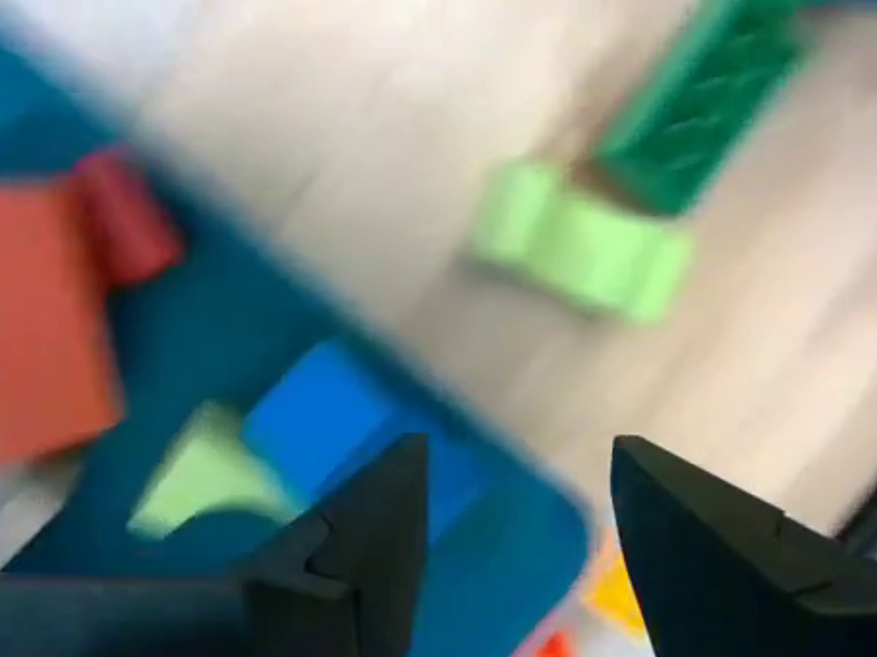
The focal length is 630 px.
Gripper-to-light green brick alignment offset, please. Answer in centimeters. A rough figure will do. Right: 3 centimeters and up: 2 centimeters
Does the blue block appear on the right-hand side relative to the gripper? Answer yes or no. No
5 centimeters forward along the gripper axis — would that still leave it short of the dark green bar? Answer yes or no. Yes
